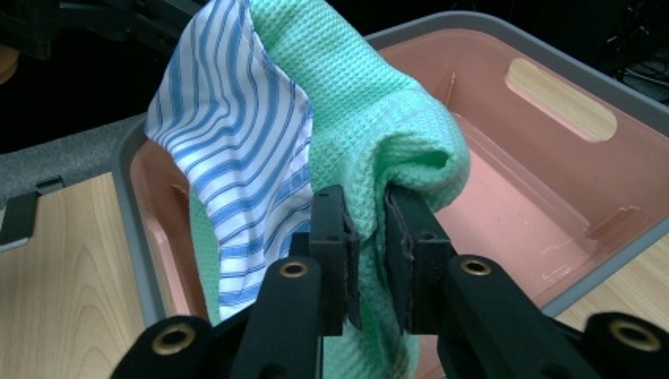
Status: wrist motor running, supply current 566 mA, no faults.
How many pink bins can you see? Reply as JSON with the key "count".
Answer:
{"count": 1}
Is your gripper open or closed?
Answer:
Closed on some fabric.
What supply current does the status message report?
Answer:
The reported supply current is 566 mA.
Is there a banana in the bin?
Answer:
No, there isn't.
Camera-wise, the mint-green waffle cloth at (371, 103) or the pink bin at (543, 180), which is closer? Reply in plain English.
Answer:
The mint-green waffle cloth sits closer.
